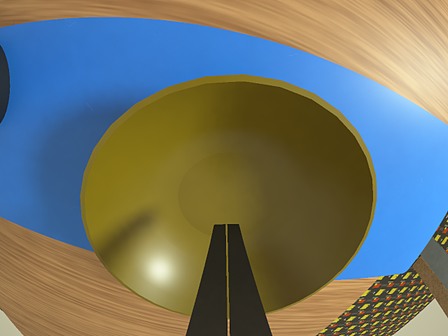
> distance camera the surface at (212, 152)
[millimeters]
155 mm
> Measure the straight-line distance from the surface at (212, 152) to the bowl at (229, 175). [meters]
0.02 m
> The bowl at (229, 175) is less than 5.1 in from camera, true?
no
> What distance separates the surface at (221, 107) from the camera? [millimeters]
120 mm
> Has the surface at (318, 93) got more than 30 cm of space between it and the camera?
no
